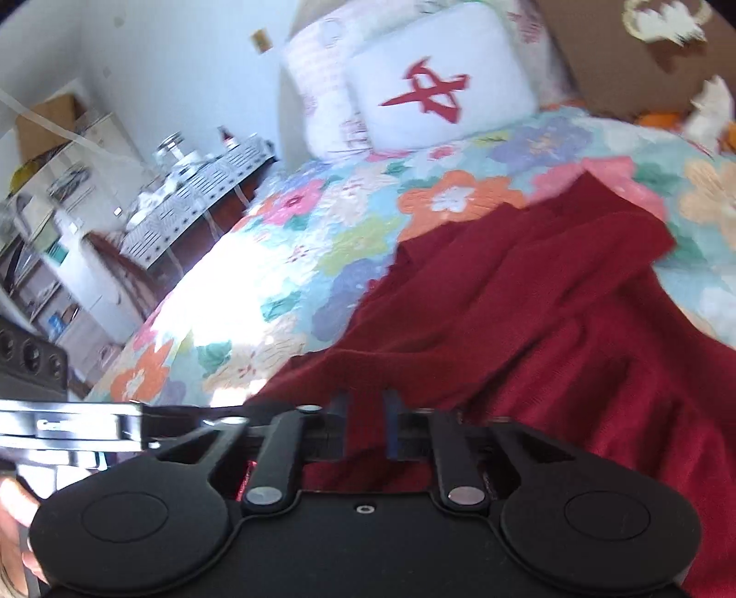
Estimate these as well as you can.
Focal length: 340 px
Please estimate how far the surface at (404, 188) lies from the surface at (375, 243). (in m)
0.122 m

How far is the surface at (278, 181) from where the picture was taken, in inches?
37.3 in

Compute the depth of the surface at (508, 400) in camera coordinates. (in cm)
16.6 cm

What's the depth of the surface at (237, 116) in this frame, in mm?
1172 mm

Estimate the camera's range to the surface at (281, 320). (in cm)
40.6 cm

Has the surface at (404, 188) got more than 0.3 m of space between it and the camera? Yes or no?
yes

